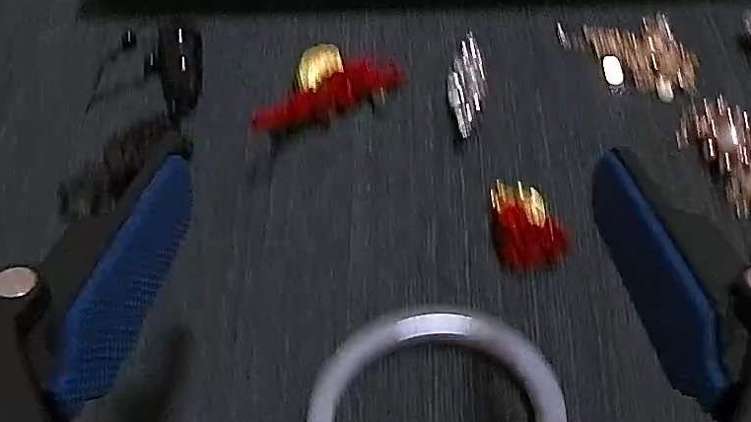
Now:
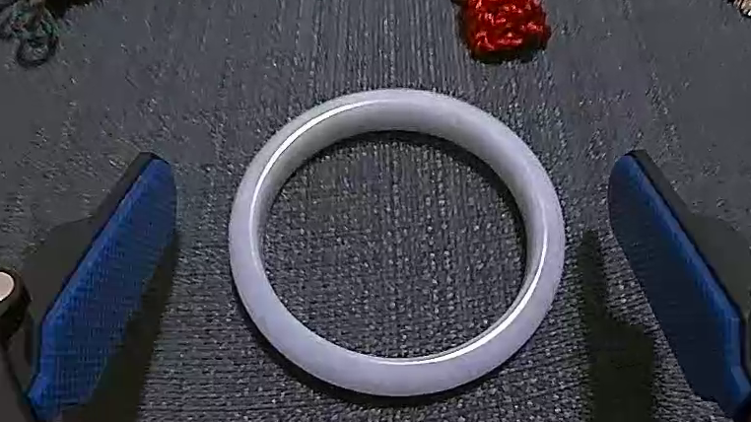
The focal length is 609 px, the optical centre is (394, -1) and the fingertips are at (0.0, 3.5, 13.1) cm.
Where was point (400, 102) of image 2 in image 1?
[442, 320]
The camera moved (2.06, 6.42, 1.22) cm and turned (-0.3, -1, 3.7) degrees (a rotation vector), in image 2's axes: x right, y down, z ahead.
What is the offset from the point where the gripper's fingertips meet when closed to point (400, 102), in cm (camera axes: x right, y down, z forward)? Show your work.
Same point in image 1: (442, 320)
Lens distortion: too large to triangulate
Depth: about 13.8 cm
Right of the camera = (x - centre x) * depth / focal length = (400 - 394) * 13.8 / 609 = 0.1 cm
Down from the camera = (y - centre y) * depth / focal length = (102 - (-1)) * 13.8 / 609 = 2.3 cm
From the fingertips = (right, down, depth) - fingertips = (0.1, 2.3, 13.8) - (0.0, 3.5, 13.1) = (0.1, -1.2, 0.7) cm
Between the fingers? maybe
